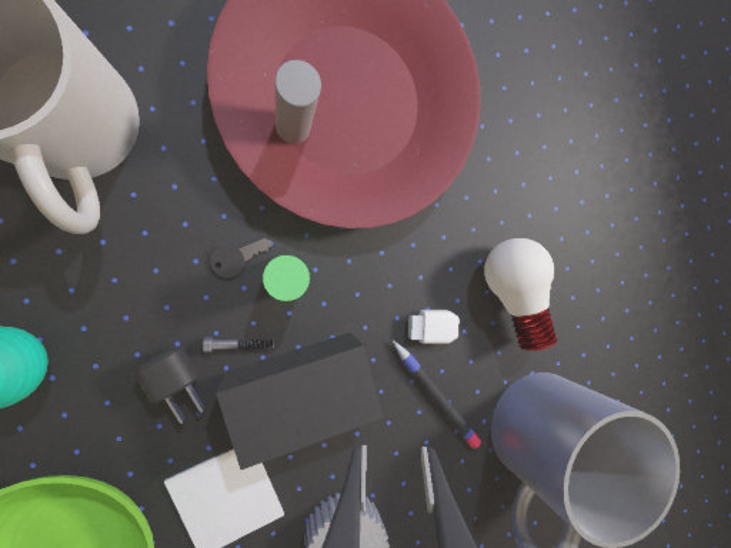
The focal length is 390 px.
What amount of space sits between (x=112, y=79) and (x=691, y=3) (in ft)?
1.395

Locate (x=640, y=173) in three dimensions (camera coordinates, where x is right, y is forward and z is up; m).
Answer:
(0.219, 0.313, 0.080)

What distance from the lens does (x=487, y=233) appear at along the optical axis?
28.6 cm

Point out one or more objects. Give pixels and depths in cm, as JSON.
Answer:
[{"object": "pen", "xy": [437, 397], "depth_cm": 27.5}, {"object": "block", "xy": [297, 398], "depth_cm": 22.1}, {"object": "key", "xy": [236, 257], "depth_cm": 24.6}, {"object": "cylinder", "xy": [286, 277], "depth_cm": 21.1}, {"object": "plug", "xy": [433, 327], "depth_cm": 26.7}, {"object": "bolt", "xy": [234, 344], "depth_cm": 24.4}]

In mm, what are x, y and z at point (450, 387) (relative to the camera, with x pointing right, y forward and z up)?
(62, 286, -83)

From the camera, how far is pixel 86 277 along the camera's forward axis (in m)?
0.231

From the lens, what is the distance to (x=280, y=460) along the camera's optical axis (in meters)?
0.261

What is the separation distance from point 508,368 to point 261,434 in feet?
0.603

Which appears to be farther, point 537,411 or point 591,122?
point 591,122

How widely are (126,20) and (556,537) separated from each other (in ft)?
1.538

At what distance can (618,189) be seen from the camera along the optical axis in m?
0.309

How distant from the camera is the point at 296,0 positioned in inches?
9.35

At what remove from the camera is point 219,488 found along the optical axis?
0.251 meters

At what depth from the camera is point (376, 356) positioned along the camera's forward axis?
0.272m

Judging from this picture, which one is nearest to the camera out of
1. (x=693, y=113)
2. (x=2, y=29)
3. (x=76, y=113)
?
(x=76, y=113)

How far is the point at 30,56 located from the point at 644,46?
418 millimetres

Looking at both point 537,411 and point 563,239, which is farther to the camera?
point 563,239

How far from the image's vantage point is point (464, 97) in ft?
0.844
